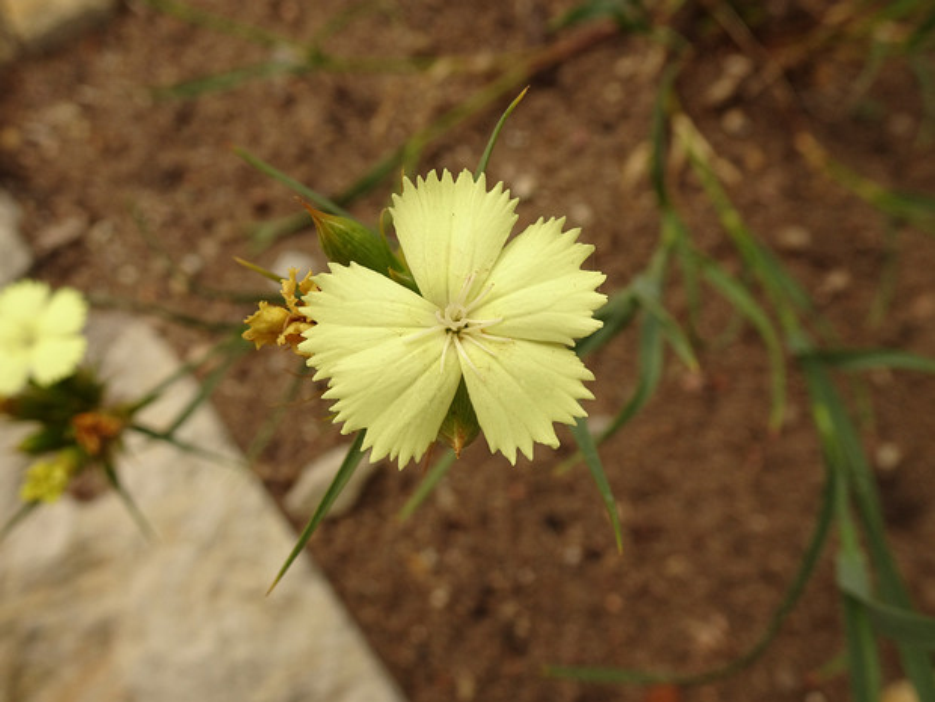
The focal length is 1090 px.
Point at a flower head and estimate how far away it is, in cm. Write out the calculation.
Location: (457, 325)
Opposite edges: (324, 394), (590, 252)
Span in pixels = sqrt((590 - 324)^2 + (394 - 252)^2) = 302 px
Physical span: about 2.7 cm
Depth = focal length * physical span / span in pixels = 1090 * 2.7 / 302 = 9.7 cm
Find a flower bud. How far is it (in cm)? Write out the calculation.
Location: (353, 243)
Opposite edges: (305, 207), (401, 269)
Span in pixels = sqrt((401 - 305)^2 + (269 - 207)^2) = 114 px
Physical span: about 1.1 cm
Depth = focal length * physical span / span in pixels = 1090 * 1.1 / 114 = 10.5 cm
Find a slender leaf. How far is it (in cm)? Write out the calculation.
Location: (766, 634)
Opposite edges: (555, 677), (833, 520)
Span in pixels = sqrt((833 - 555)^2 + (677 - 520)^2) = 319 px
Physical span: about 4.2 cm
Depth = focal length * physical span / span in pixels = 1090 * 4.2 / 319 = 14.4 cm
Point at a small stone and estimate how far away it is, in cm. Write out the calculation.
Location: (321, 483)
Opposite edges: (285, 508), (377, 464)
Span in pixels = sqrt((377 - 285)^2 + (508 - 464)^2) = 102 px
Physical span: about 1.9 cm
Depth = focal length * physical span / span in pixels = 1090 * 1.9 / 102 = 20.3 cm
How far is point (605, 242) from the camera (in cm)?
21.4
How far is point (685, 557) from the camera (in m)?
0.199
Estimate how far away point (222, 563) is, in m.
0.194
